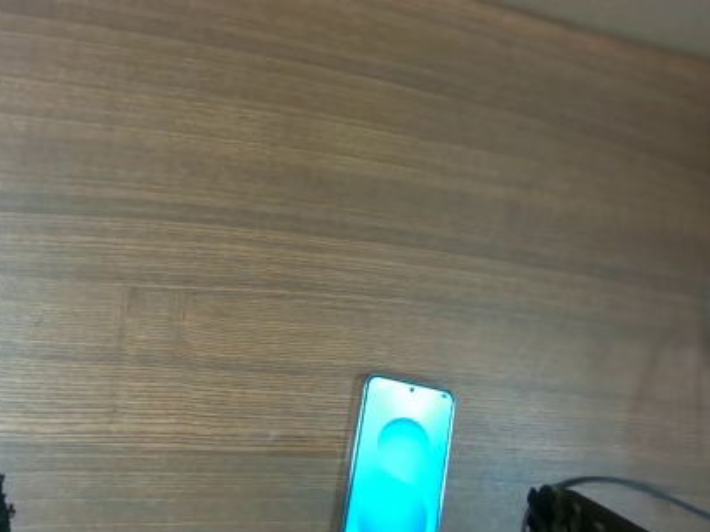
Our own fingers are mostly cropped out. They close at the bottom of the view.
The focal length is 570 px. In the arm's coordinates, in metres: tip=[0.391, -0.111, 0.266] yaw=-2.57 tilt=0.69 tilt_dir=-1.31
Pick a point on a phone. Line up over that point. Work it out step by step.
Phone: pixel (406, 419)
Going straight down, the gripper lands at: (168, 446)
Offset right in the picture ~ 0.164 m
Offset up in the picture ~ 0.019 m
Picture right, in the arm's axes = (cos(yaw), sin(yaw)) = (cos(-2.57), sin(-2.57)) = (-0.841, -0.541)
Picture up, in the arm's axes = (-sin(yaw), cos(yaw)) = (0.541, -0.841)
Move = offset right * picture right + offset up * picture up = 0.164 * (-0.841, -0.541) + 0.019 * (0.541, -0.841) = (-0.128, -0.105) m
Target = tip + move = (0.391, -0.111) + (-0.128, -0.105) = (0.263, -0.216) m
Distance to move = sqrt((-0.128)**2 + (-0.105)**2) = 0.166 m
Lined up before the move (within 0.02 m)? 0.166 >= 0.02, so no
